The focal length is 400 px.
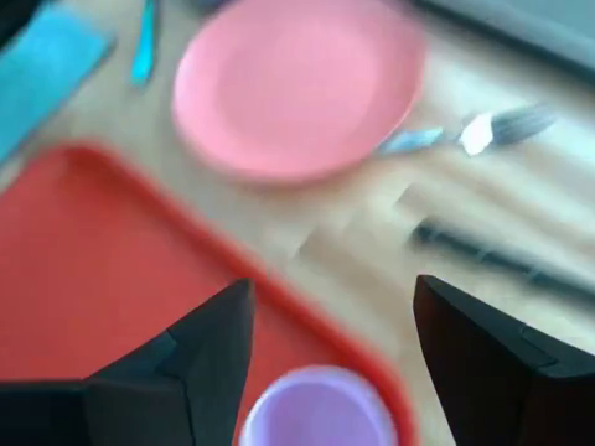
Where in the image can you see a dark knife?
[536, 266]

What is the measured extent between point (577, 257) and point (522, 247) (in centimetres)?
4.1

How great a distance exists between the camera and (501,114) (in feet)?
1.221

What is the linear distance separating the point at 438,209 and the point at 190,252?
0.750 ft

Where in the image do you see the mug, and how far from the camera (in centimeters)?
(319, 408), 24.6 centimeters

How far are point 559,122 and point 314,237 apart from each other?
0.799 ft

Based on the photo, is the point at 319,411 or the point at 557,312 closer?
the point at 319,411

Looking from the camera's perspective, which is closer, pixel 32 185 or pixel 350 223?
pixel 350 223

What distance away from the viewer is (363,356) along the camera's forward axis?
0.308m

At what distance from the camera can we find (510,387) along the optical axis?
0.065 m

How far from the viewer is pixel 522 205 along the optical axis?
0.345 metres

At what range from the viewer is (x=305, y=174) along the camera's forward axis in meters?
0.375

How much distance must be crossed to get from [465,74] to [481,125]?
0.191ft

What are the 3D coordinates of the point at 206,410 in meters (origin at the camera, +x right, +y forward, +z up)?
(-0.015, 0.067, -0.031)

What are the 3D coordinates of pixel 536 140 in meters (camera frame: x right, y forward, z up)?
(0.213, 0.359, 0.074)

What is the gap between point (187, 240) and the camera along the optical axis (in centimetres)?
38.0

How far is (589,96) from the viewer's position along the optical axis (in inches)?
14.31

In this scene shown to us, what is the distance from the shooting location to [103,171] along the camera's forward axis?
41.3 cm

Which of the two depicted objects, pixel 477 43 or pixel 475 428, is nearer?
pixel 475 428
